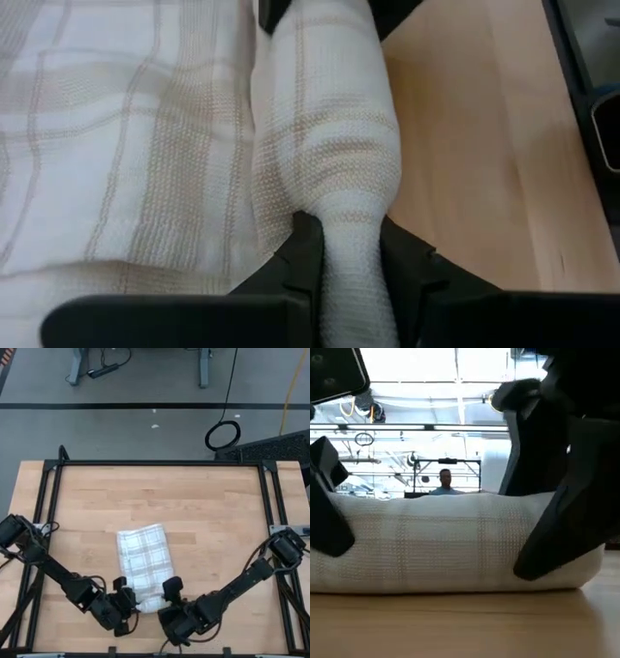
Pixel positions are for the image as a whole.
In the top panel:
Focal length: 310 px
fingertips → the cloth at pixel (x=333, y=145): 0.03 m
